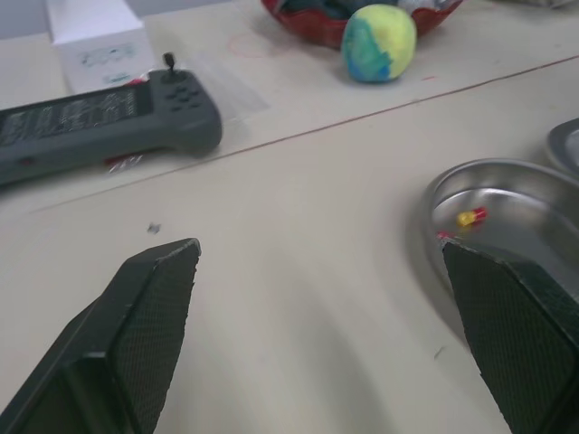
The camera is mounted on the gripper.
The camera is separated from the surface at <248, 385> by 152 mm.
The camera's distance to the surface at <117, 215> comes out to 233 mm.
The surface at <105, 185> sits 256 mm from the camera.
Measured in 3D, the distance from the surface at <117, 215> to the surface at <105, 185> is 37 mm.
